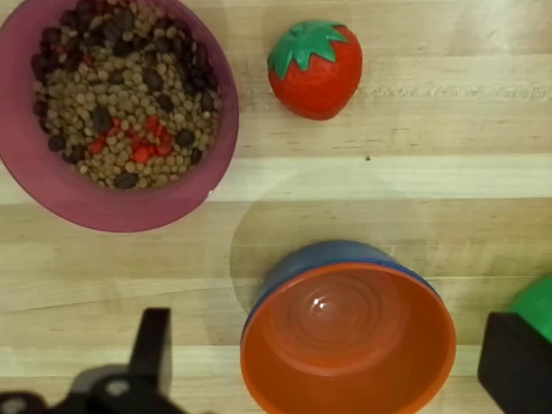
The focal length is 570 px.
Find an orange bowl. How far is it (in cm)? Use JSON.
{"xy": [340, 405], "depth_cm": 35.6}
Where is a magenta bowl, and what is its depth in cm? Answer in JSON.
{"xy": [9, 122], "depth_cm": 28.2}
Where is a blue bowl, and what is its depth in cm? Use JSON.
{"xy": [321, 253], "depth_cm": 31.9}
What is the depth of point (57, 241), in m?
0.351
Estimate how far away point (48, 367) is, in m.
0.399
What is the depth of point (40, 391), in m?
0.410
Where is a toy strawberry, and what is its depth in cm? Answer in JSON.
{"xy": [318, 71], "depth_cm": 25.9}
